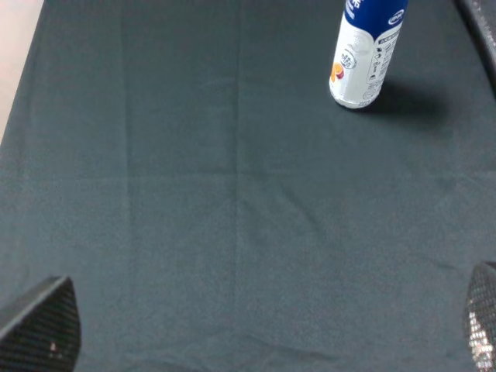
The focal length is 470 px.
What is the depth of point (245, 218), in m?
0.41
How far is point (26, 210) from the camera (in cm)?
41.9
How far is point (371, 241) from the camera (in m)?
0.40
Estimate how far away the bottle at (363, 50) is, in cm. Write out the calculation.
Real size ≈ 4.8 cm
Opposite edges: (336, 44), (391, 57)
Size in pixels = √((391 - 336)² + (57 - 44)²) = 57 px
Distance = focal length × real size / size in pixels = 470 × 4.8 / 57 = 39.6 cm
